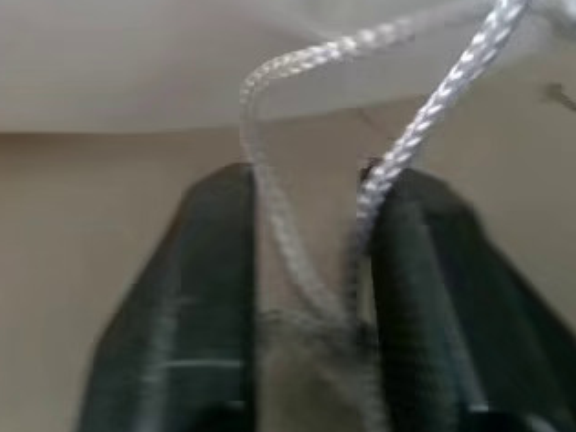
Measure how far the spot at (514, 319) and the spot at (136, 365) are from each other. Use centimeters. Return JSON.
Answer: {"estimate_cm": 3.5}
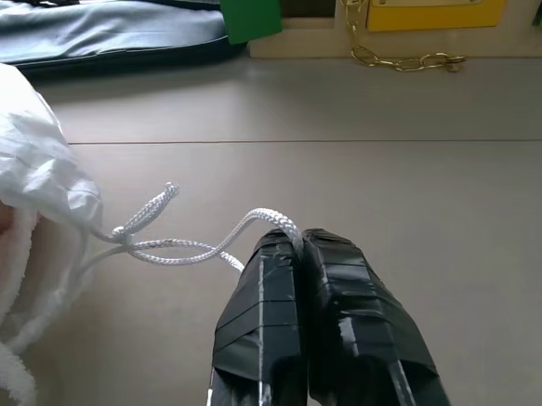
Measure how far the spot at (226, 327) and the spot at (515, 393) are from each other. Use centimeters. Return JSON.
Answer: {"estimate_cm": 11.9}
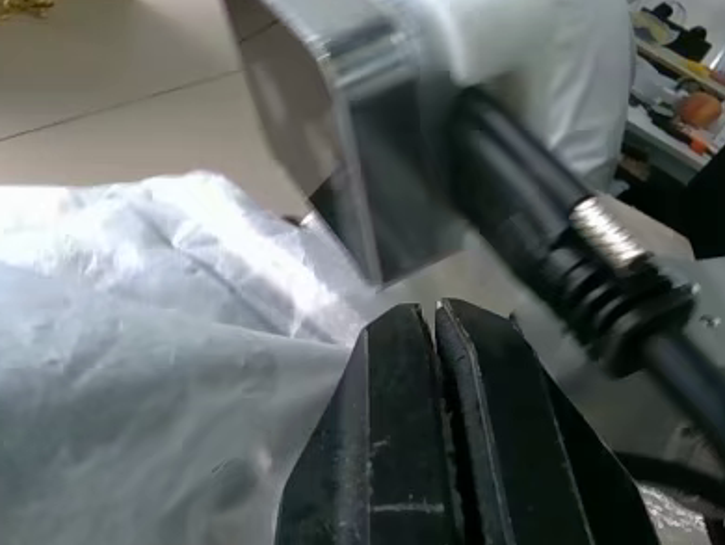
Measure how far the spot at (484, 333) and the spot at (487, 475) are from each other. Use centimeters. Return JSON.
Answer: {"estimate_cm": 1.9}
